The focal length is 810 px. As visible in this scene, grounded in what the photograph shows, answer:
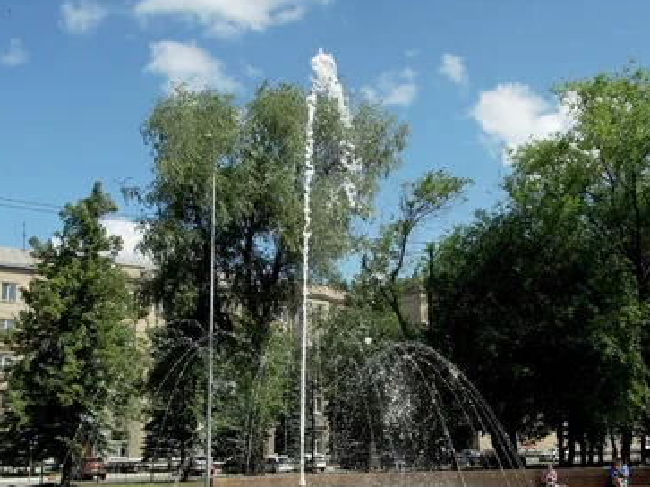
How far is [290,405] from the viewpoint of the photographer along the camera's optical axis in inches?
1572

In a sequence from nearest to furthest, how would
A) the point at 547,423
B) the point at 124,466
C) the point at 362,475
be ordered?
the point at 362,475
the point at 547,423
the point at 124,466

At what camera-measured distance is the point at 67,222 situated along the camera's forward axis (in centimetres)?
3421

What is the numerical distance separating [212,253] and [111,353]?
315 inches

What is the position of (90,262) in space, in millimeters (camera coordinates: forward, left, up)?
(33097, 9278, -785)

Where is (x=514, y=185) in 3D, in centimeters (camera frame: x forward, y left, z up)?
(3585, -846, 260)

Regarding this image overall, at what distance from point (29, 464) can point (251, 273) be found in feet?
57.6

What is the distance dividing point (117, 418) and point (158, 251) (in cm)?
1098

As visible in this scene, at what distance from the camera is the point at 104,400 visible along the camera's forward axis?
31.6 m

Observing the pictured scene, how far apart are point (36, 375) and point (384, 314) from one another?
16.7 m

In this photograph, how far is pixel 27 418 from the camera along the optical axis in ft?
102

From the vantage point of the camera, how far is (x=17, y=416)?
1397 inches

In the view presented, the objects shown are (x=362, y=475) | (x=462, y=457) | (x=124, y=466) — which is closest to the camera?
(x=362, y=475)

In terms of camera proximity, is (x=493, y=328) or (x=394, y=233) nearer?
(x=493, y=328)

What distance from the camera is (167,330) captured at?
29.3 meters

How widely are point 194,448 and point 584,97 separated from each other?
2853cm

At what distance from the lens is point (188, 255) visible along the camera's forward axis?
90.2 feet

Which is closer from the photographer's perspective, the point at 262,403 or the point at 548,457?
the point at 262,403

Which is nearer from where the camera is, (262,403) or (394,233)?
(262,403)

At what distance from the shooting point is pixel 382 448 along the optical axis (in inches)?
1548

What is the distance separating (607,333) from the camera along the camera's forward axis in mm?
27262

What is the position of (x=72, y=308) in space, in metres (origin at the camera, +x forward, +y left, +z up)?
(32.26, 9.76, -2.57)

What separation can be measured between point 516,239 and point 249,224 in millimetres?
11440
